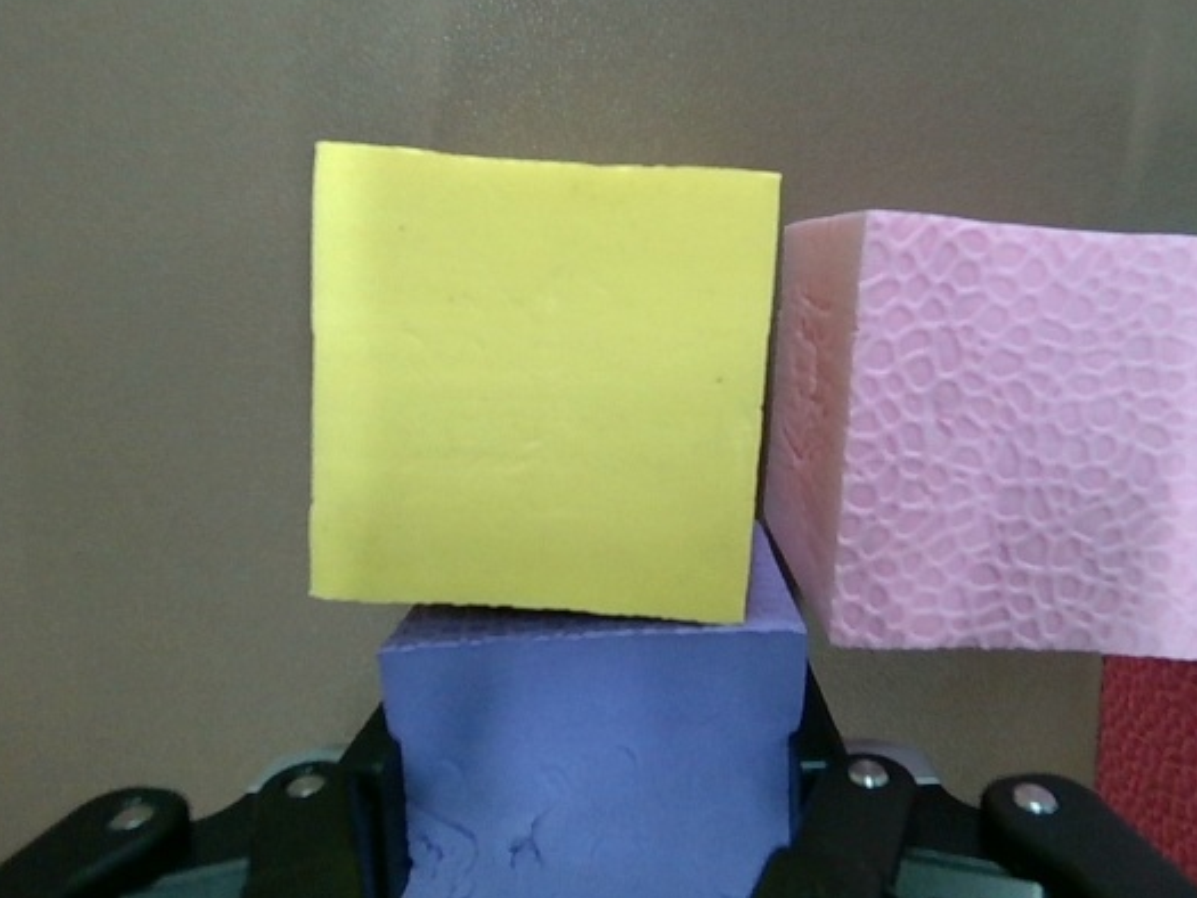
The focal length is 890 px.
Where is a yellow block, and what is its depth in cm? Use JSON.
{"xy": [541, 331], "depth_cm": 11.4}
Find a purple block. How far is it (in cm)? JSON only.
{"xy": [598, 762], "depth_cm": 12.3}
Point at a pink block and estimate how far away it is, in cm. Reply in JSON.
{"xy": [1029, 415], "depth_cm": 11.6}
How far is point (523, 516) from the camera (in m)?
0.117
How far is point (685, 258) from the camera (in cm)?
11.3
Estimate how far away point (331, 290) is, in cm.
11.2
